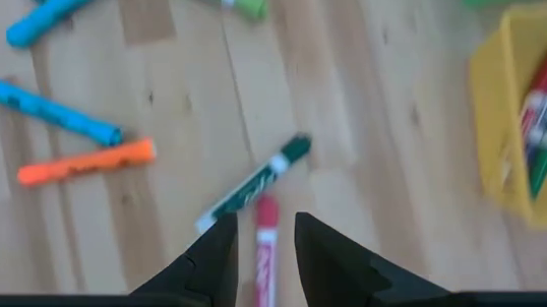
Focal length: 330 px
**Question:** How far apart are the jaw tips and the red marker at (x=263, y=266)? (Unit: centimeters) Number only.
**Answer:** 17.2

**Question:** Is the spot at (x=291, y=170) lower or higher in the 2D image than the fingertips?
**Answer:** higher

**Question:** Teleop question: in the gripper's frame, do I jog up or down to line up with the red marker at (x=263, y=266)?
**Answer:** down

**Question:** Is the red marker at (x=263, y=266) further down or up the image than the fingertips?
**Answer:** down

